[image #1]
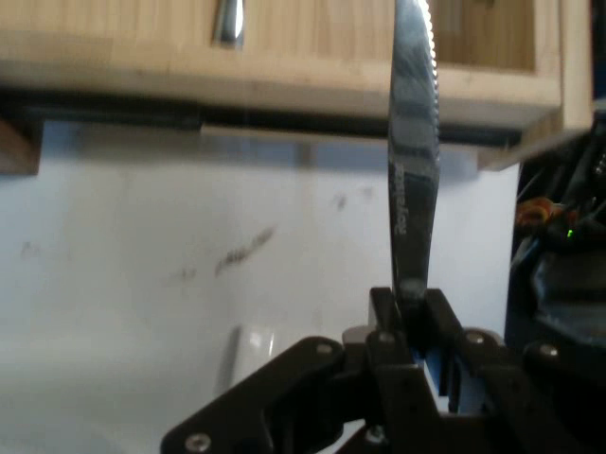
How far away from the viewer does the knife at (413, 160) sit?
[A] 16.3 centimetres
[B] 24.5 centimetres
A
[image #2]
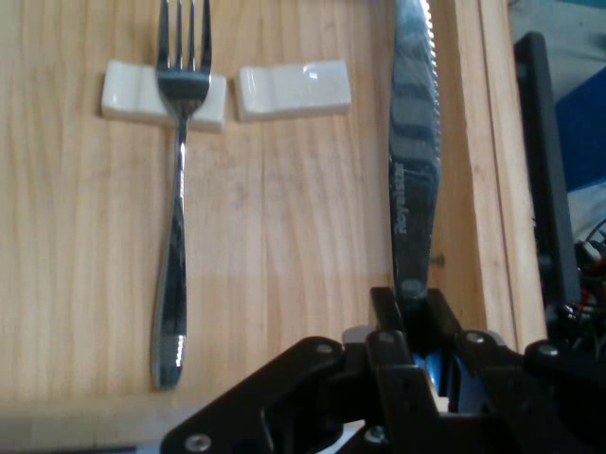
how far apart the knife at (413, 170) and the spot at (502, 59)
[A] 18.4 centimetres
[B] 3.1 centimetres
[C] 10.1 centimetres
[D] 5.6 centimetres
A
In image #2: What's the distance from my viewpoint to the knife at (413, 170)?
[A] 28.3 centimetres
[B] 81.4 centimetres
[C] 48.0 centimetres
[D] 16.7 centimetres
D
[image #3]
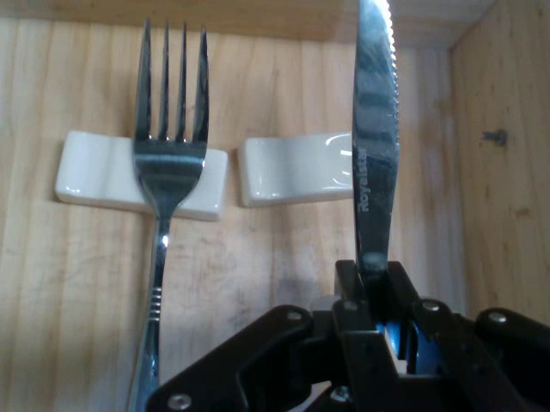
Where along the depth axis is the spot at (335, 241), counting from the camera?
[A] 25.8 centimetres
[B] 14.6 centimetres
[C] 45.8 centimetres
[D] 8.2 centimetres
A
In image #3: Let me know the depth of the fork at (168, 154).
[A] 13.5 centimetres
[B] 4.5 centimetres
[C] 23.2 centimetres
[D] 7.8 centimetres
C
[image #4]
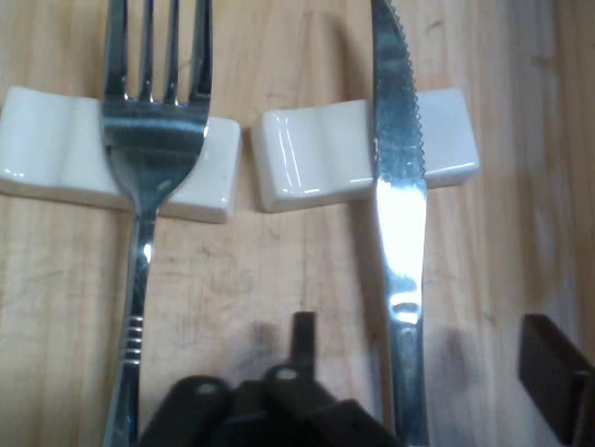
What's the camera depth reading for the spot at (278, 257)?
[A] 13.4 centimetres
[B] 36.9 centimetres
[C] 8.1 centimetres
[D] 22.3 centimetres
D
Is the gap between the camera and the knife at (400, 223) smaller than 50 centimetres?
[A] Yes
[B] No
A
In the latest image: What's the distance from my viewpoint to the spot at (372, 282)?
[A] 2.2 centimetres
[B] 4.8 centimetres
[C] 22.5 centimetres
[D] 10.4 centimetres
C
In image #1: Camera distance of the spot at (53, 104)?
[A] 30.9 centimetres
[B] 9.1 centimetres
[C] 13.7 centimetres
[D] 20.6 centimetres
A
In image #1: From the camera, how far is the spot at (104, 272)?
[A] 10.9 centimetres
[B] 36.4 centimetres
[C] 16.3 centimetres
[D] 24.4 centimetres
B
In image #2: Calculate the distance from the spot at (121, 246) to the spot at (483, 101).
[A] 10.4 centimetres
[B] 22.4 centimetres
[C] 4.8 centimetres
B
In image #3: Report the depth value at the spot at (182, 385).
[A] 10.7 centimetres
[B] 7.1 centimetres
A
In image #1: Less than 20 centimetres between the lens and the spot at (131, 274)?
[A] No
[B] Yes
A
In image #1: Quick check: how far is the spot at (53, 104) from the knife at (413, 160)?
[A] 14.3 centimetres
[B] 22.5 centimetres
B
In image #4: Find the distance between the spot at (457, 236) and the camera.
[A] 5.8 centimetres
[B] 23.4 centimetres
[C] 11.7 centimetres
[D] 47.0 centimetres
B
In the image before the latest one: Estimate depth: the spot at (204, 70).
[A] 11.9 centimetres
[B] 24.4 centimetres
B
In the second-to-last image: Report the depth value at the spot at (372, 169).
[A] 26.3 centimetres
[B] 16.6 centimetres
B
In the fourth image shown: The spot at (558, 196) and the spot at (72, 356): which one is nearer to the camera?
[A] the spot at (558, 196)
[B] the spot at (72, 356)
B
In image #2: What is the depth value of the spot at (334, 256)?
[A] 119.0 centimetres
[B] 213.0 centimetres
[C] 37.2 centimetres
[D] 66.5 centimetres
C
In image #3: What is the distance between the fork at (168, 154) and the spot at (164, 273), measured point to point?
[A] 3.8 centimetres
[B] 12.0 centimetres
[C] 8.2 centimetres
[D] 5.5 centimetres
D
